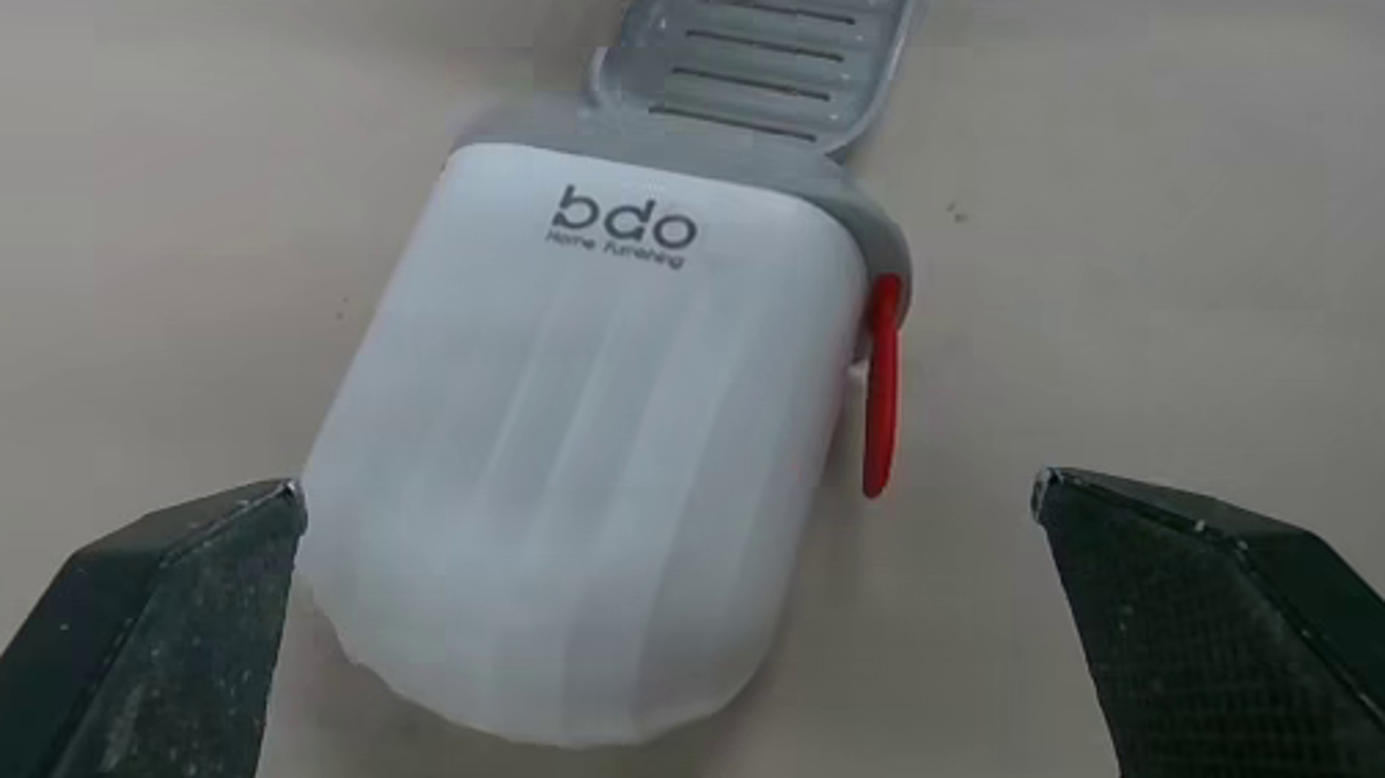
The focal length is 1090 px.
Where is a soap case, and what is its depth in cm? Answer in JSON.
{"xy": [581, 474], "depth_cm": 12.1}
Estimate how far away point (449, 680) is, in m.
0.117
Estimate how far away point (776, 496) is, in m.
0.123
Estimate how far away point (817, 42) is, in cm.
20.4
